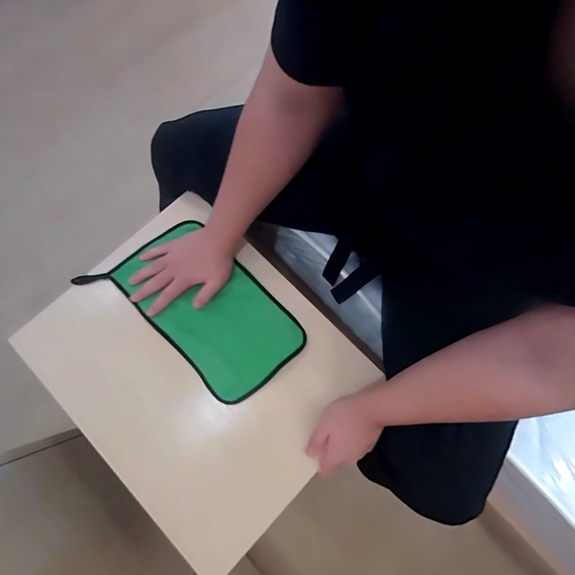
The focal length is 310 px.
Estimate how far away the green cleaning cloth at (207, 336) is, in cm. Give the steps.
Edge pixels: (133, 251), (264, 385)
Real size ≈ 31.6 cm
Apparent size = √((264 − 133)² + (385 − 251)²) = 187 px
Depth = focal length × real size ÷ apparent size = 310 × 31.6 ÷ 187 = 52.4 cm
